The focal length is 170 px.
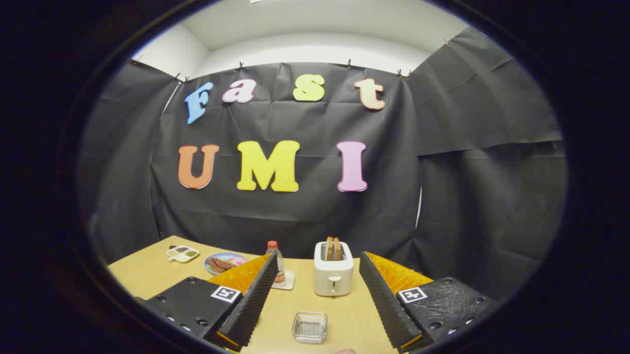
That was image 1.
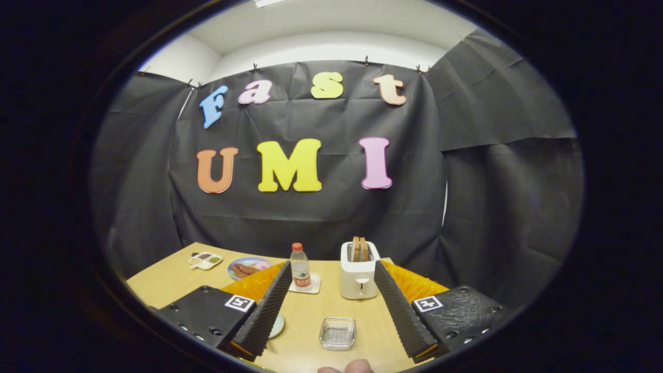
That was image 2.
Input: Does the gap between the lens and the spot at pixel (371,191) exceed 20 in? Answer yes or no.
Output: Yes
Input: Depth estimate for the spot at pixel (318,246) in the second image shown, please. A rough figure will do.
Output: 31 in
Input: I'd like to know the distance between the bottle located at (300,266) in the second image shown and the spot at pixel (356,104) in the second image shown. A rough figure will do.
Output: 34 in
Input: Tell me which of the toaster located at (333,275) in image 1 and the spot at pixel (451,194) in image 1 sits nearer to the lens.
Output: The toaster located at (333,275) in image 1
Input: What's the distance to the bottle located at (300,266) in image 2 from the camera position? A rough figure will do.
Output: 17 in
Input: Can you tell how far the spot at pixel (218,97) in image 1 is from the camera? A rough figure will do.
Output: 32 in
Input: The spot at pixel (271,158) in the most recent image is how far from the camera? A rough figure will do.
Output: 30 in
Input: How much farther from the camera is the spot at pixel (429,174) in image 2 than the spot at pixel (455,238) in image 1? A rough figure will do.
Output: 12 in
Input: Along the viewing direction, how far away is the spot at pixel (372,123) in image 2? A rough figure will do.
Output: 30 in
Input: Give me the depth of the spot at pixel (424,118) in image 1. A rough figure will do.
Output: 28 in
